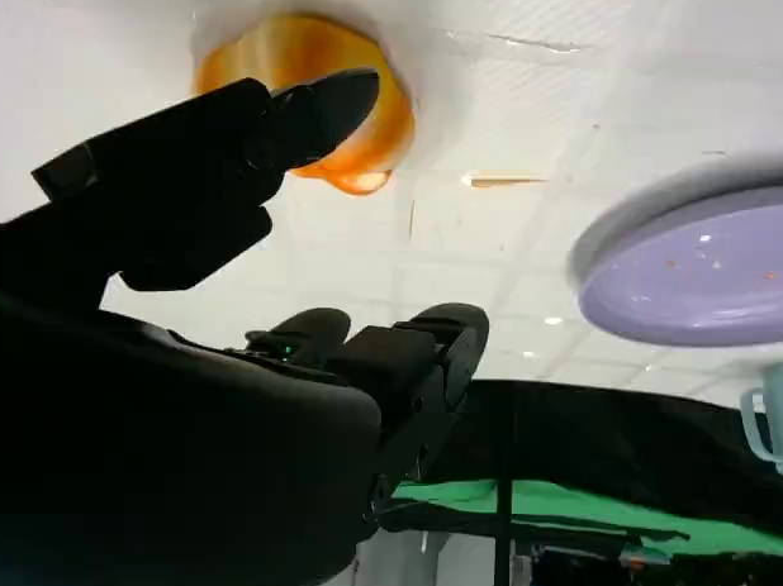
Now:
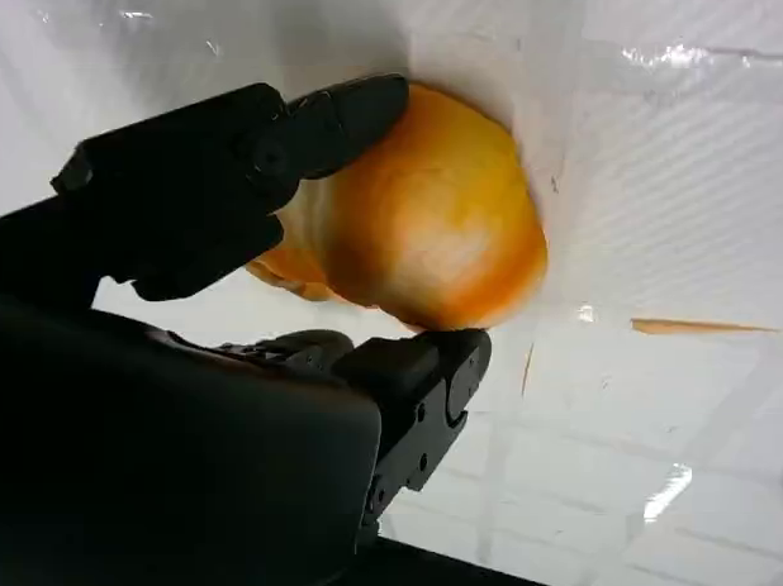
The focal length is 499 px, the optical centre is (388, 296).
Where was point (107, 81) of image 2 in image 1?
[90, 33]
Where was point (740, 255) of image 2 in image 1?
[521, 139]
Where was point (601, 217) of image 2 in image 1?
[446, 121]
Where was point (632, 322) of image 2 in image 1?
[471, 181]
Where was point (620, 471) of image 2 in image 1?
[476, 280]
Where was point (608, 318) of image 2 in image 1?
[456, 179]
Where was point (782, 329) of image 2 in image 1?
[548, 179]
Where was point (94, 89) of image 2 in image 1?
[77, 38]
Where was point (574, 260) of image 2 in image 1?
[434, 147]
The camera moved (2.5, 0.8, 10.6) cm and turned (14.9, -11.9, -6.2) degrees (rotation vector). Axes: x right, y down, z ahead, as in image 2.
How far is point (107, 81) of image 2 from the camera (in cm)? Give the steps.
In image 1: (90, 33)
Lens distortion: small
Without the rotation = (90, 33) rotated by (-14.9, 11.9, 6.2) degrees = (255, 177)
Parallax in x = 255 − 107 = 148 px
Pixels from centre = 255 − 388 = -133 px
Depth = (focal length × move right − pixels from centre × move ahead) / parallax = (499 × 2.5 − (-133) × 10.6) / 148 = (1247.5 − (-1409.8)) / 148 = 2657.3 / 148 = 18.0 cm
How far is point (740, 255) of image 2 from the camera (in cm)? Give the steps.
In image 1: (521, 139)
Lens distortion: small
Without the rotation = (521, 139) rotated by (-14.9, 11.9, 6.2) degrees = (642, 288)
Parallax in x = 642 − 740 = -98 px
Pixels from centre = 642 − 388 = 254 px
Depth = (focal length × move right − pixels from centre × move ahead) / parallax = (499 × 2.5 − 254 × 10.6) / (-98) = (1247.5 − 2692.4) / (-98) = -1444.9 / (-98) = 14.7 cm
